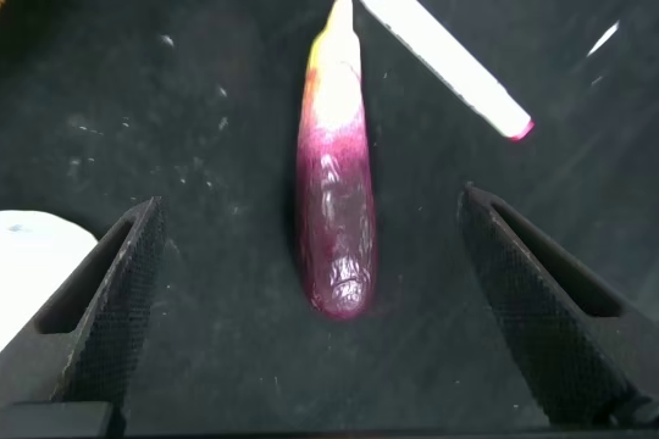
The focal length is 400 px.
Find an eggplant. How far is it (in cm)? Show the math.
Position in the image: (338, 209)
Edges: (296, 161), (368, 158)
Apparent size = √((368 − 296)² + (161 − 158)²) = 72 px
Real size ≈ 3.6 cm
Distance = focal length × real size ÷ apparent size = 400 × 3.6 ÷ 72 = 20.0 cm
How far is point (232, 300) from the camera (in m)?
0.232
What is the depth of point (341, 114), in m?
0.189
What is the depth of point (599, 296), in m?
0.076
